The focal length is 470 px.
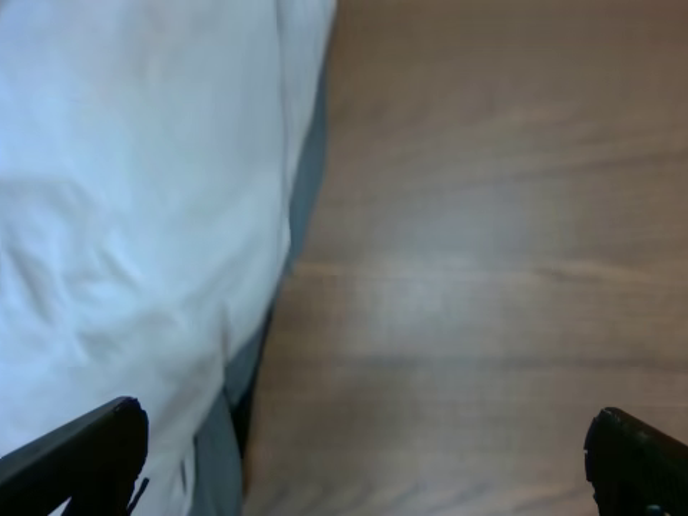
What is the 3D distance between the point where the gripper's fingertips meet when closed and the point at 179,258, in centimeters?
23.5

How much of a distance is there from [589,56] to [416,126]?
15.4 cm

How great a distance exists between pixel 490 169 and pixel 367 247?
113 mm

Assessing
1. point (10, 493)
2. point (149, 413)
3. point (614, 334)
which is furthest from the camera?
point (614, 334)

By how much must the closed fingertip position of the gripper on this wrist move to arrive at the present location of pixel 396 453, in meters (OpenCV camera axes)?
(0.033, 0.107, 0.237)

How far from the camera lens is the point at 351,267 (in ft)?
1.142

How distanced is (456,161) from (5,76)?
316mm

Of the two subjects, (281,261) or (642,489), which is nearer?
(642,489)

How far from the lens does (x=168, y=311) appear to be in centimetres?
30.2

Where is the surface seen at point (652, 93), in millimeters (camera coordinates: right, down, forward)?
(247, -132, 356)

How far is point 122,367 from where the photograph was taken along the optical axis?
0.986ft

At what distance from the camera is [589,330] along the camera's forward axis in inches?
13.30

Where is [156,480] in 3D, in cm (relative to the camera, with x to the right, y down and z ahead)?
(-11.1, 13.3, 28.2)

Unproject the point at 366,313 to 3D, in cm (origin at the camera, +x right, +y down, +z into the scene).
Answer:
(1.7, 4.1, 34.4)

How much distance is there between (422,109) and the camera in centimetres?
36.1

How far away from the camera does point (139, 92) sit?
1.033 ft

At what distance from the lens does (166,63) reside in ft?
1.020

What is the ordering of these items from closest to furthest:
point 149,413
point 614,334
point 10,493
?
point 10,493
point 149,413
point 614,334

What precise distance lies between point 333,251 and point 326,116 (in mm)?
104

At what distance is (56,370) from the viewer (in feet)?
0.988

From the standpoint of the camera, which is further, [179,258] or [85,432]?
[179,258]

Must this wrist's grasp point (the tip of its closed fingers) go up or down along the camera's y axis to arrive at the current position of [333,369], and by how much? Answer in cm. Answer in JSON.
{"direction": "down", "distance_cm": 4.7}

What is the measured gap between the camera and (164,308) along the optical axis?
30.3 cm

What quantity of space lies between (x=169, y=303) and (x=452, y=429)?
0.214 metres

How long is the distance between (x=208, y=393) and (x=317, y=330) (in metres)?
0.087

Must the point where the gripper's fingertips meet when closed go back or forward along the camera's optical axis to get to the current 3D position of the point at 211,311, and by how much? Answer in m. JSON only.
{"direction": "forward", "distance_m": 0.202}

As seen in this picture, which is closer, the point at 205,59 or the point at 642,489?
the point at 642,489
